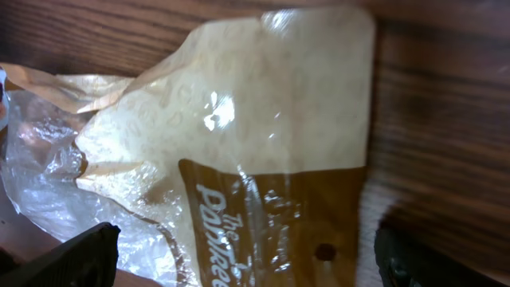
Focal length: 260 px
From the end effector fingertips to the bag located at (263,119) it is 1.9 in.
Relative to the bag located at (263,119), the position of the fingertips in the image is lower.
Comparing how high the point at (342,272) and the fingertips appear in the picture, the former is lower.
